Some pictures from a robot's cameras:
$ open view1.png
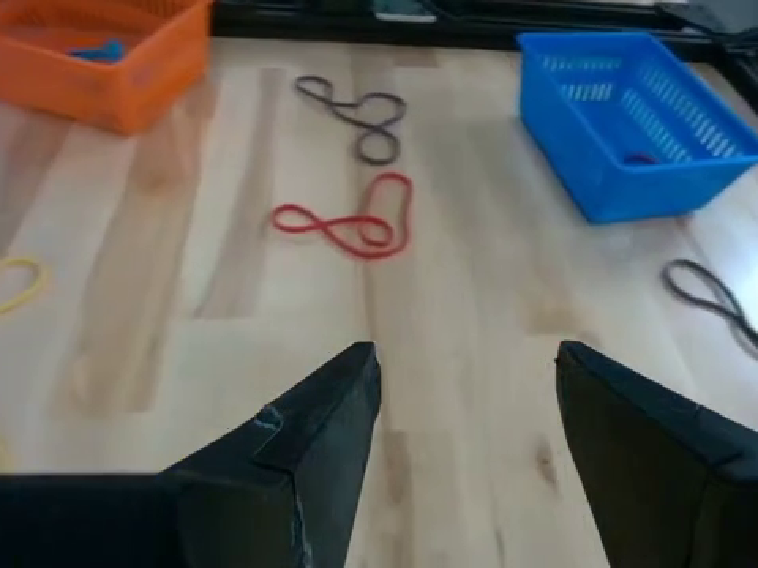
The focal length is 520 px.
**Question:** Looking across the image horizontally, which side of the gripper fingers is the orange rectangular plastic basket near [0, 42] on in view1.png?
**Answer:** left

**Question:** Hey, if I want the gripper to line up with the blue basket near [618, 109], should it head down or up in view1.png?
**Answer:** up

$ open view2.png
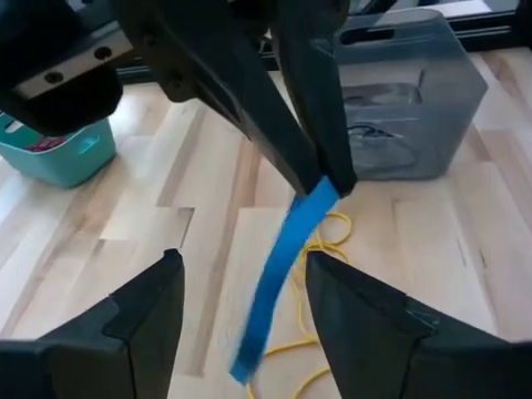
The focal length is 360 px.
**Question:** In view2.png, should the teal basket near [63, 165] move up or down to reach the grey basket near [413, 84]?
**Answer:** up

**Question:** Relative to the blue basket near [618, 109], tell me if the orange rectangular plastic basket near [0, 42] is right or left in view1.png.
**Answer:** left

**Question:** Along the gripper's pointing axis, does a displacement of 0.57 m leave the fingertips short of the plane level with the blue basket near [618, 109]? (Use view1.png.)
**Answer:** nope

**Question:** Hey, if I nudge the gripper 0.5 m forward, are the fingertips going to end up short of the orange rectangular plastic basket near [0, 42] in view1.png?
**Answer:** nope

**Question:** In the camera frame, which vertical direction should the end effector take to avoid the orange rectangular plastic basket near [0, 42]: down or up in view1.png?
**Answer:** down

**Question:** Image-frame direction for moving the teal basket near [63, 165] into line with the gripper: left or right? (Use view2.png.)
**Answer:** right

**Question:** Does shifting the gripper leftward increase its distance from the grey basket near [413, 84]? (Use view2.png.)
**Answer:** yep

